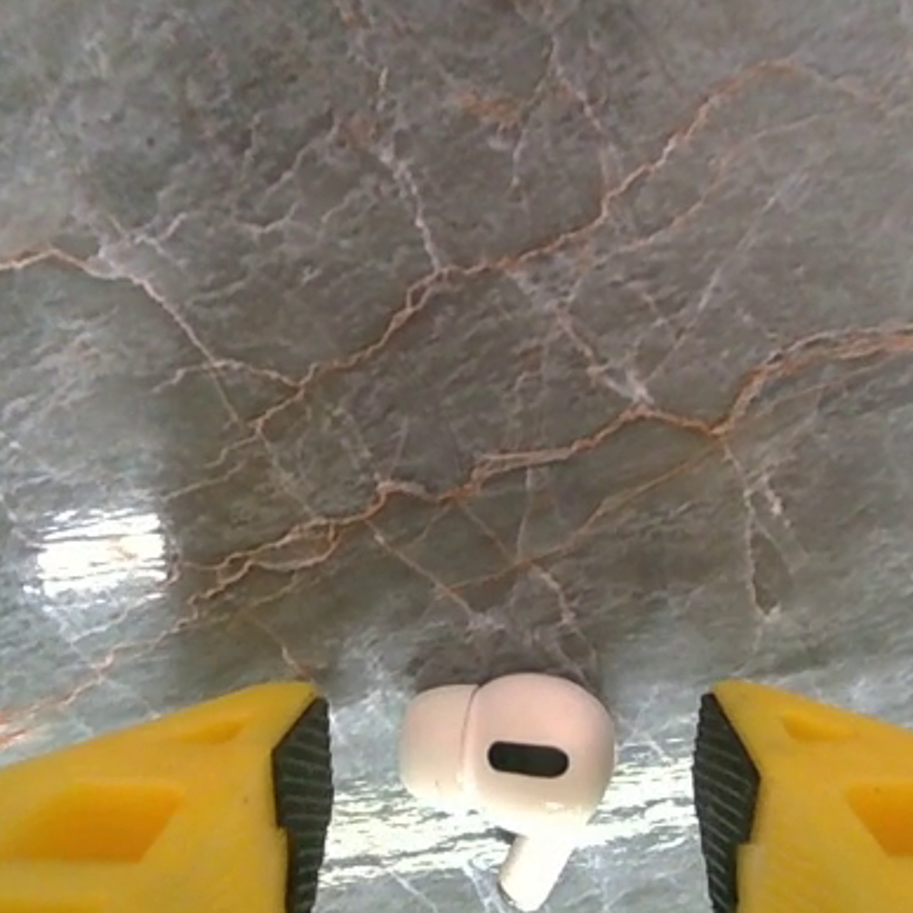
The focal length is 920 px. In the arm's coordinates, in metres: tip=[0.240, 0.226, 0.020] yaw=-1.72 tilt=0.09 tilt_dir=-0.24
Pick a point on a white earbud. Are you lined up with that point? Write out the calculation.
White earbud: at (514, 749)
Spot straight below the gripper: (514, 721)
Gap right in the picture ≈ 0.000 m
Gap up in the picture ≈ -0.001 m
Picture right, in the arm's axes = (cos(yaw), sin(yaw)) = (cos(-1.72), sin(-1.72)) = (-0.149, -0.989)
Picture up, in the arm's axes = (-sin(yaw), cos(yaw)) = (0.989, -0.149)
Move = gap right × picture right + gap up × picture up = 0.000 × (-0.149, -0.989) + (-0.001) × (0.989, -0.149) = (-0.001, 0.000) m
Target = tip + move = (0.240, 0.226) + (-0.001, 0.000) = (0.239, 0.226) m
Distance to move = √((-0.001)² + 0.000²) = 0.001 m
Lined up (within 0.02 m)? 0.001 < 0.02, so yes
